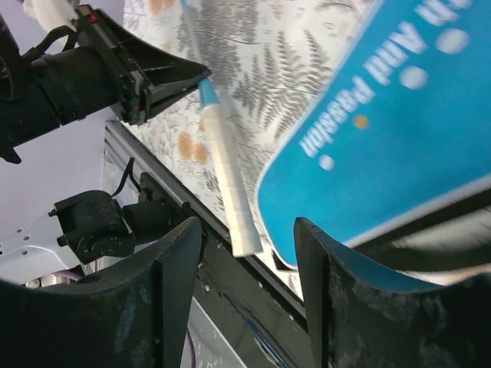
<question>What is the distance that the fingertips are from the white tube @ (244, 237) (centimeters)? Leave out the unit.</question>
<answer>13.8</answer>
